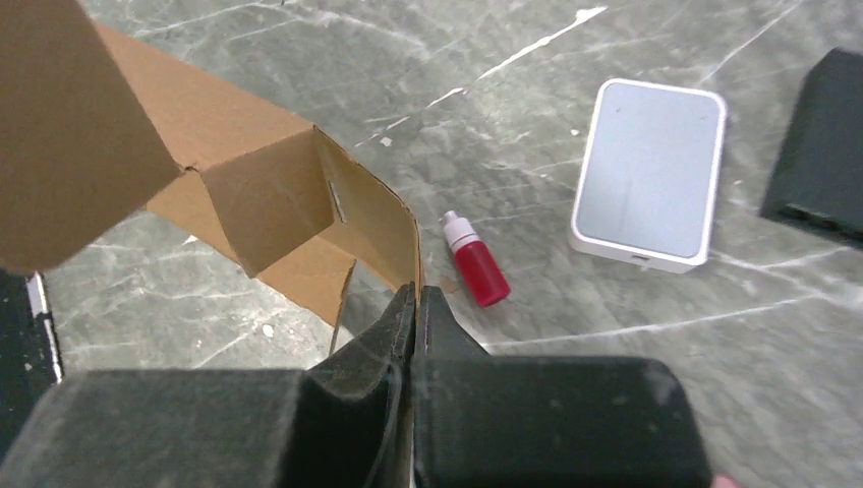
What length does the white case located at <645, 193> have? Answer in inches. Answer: Looks like 4.2 inches.
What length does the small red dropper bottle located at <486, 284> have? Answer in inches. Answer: Looks like 2.4 inches.
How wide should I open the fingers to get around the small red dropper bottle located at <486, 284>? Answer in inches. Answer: It's about 0.8 inches across.
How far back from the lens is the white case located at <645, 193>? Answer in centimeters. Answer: The camera is 23.8 centimeters from the white case located at <645, 193>.
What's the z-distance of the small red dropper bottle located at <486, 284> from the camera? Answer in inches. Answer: I'd say 9.5 inches.
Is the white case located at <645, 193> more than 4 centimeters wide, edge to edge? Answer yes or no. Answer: Yes.
